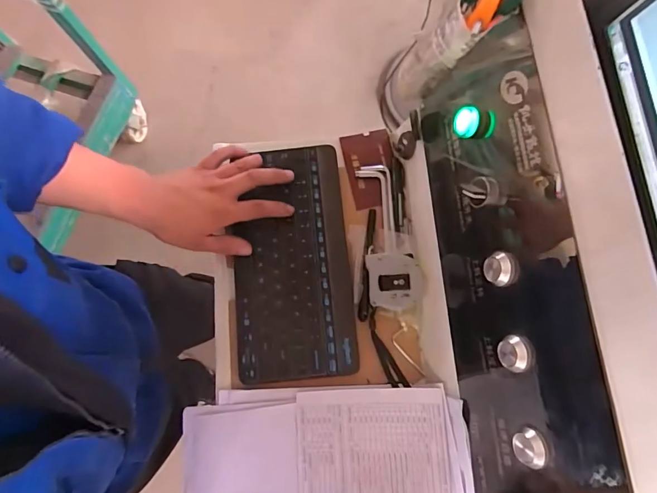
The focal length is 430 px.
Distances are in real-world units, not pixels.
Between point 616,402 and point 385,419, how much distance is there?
0.781 ft

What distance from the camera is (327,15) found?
67.46 inches

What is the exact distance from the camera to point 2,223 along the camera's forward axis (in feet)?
1.107

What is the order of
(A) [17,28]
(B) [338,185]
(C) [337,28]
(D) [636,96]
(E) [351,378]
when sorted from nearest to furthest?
1. (D) [636,96]
2. (E) [351,378]
3. (B) [338,185]
4. (A) [17,28]
5. (C) [337,28]

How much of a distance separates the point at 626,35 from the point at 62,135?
1.597 feet

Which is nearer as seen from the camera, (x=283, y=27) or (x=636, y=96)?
(x=636, y=96)

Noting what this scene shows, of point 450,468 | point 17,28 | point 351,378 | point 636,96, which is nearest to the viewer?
point 636,96

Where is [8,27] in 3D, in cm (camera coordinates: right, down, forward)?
(-92.1, -63.1, 122.8)

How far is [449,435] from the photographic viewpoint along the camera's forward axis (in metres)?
0.446

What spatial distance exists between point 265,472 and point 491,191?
1.233 feet

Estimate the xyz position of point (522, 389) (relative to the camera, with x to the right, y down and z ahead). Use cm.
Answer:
(26.9, 19.8, 59.2)

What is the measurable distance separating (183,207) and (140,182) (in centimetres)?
5.1

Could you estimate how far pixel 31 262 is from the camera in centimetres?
34.4

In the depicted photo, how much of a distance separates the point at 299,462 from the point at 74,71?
1361 millimetres

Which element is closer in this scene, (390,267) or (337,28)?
(390,267)

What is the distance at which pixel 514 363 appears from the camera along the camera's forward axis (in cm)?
35.9

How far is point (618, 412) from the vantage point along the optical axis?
287 mm

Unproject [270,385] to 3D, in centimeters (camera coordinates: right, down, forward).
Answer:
(-6.7, 15.9, 49.2)

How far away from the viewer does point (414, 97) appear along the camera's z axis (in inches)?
20.58

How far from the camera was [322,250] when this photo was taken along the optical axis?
516 mm

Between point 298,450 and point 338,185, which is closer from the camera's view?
point 298,450

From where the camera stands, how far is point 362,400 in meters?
0.478

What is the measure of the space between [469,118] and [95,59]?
1223 mm
